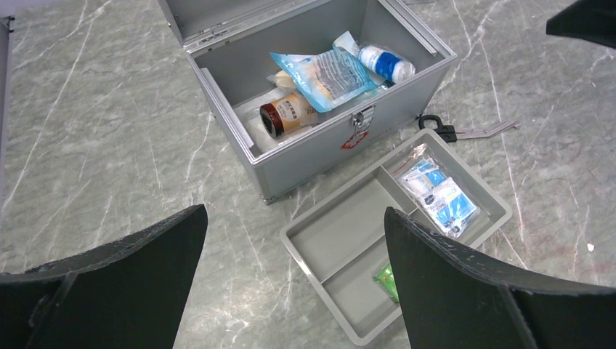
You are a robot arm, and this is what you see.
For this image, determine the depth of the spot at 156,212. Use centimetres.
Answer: Its depth is about 38.7 cm.
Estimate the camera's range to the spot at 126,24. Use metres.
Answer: 0.512 m.
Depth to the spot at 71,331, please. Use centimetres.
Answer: 6.6 cm, roughly.
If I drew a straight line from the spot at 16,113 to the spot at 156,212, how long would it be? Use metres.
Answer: They're about 0.270 m apart.
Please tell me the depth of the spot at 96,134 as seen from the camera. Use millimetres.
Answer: I'd estimate 430 mm.
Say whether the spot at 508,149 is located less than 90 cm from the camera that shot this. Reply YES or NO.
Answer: YES
